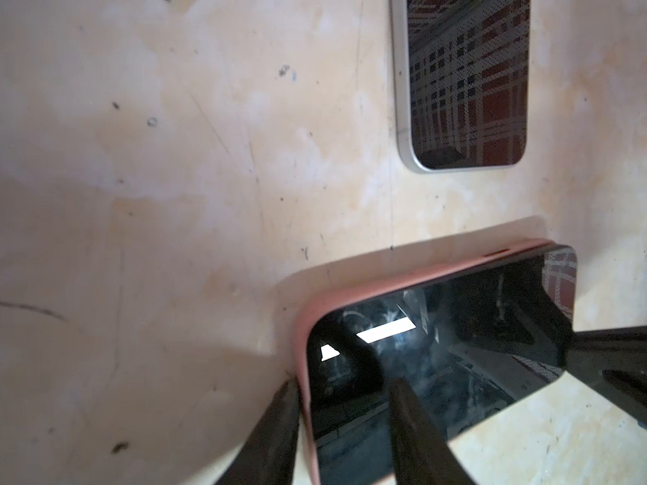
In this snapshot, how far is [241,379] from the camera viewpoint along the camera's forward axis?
0.306 ft

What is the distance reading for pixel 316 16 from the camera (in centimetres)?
9.0

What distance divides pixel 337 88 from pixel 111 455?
12.5 centimetres

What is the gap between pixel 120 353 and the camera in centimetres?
8.0

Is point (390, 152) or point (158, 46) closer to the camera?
point (158, 46)

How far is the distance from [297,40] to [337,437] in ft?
0.413

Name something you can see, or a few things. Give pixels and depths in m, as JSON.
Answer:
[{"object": "pink phone case", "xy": [412, 277], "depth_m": 0.107}]

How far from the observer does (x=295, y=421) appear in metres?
0.088

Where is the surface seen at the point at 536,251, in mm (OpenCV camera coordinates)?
(103, 4, 124)

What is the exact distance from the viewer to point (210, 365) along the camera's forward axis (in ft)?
0.293

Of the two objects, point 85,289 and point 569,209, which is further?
point 569,209

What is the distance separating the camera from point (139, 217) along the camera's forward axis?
79mm

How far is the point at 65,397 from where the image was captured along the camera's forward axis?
0.077m

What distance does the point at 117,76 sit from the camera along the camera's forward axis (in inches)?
2.91

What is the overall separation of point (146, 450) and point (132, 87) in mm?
96

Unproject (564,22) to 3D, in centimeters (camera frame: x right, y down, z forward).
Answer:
(13.1, -11.2, 13.7)

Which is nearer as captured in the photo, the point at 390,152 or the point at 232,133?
the point at 232,133

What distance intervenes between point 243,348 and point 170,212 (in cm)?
4.6
